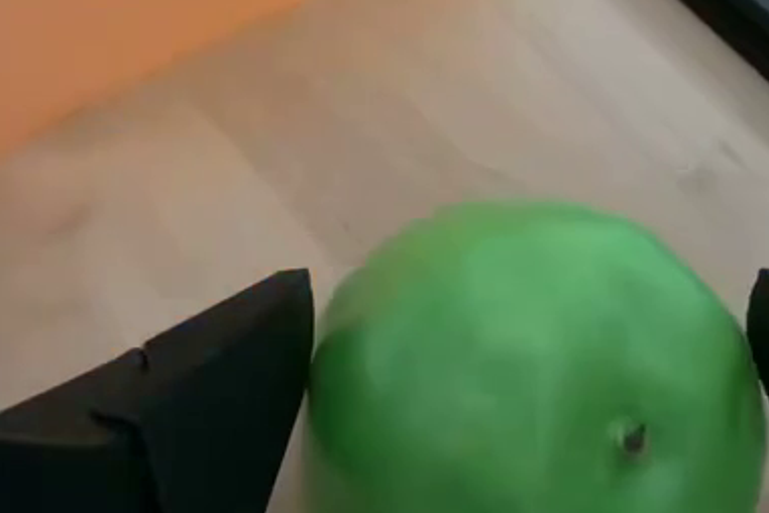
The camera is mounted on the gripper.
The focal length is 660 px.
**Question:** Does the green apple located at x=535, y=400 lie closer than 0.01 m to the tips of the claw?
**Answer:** No.

